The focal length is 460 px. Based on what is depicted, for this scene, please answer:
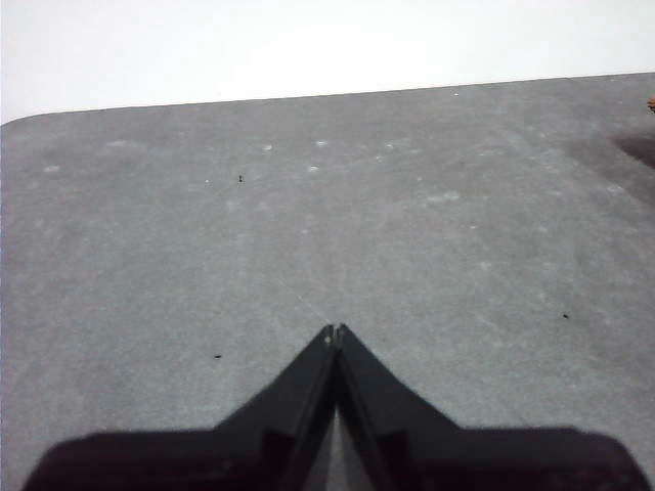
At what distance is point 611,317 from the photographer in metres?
0.294

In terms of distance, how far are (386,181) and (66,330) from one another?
30.1 centimetres

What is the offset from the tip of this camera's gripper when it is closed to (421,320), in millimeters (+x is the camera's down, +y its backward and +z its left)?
(21, -163, -55)

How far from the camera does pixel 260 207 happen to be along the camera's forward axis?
16.71 inches

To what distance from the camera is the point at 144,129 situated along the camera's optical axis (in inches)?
24.09

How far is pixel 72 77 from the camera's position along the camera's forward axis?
0.656m

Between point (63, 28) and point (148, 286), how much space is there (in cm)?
49.0

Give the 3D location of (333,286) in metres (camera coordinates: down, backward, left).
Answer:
(0.029, -0.326, 0.001)

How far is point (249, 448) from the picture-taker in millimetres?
55

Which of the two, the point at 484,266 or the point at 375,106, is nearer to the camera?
the point at 484,266

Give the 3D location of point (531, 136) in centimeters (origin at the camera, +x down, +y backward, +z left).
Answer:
(-12.9, -54.8, -23.0)

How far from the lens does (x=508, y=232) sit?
378 millimetres

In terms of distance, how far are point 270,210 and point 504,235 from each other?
0.659ft

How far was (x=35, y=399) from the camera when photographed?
0.832 feet

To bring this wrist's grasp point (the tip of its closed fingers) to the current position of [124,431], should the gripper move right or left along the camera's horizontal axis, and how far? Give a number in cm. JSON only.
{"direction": "left", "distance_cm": 10.6}

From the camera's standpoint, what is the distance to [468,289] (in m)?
0.320

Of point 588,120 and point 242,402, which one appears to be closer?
point 242,402

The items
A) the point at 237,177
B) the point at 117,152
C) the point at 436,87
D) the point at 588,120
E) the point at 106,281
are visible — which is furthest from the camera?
the point at 436,87

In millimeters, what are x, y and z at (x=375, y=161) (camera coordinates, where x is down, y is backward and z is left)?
(-93, -505, -43)

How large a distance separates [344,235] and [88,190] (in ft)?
0.884

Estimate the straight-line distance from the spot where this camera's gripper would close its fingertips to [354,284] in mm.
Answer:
195

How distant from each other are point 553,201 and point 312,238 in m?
0.220

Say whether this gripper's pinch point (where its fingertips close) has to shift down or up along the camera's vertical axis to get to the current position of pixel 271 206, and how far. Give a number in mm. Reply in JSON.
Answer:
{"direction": "up", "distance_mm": 64}

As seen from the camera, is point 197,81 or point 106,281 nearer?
point 106,281

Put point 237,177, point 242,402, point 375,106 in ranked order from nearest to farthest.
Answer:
point 242,402, point 237,177, point 375,106

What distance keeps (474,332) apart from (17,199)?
0.437 metres

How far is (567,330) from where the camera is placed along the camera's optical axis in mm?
285
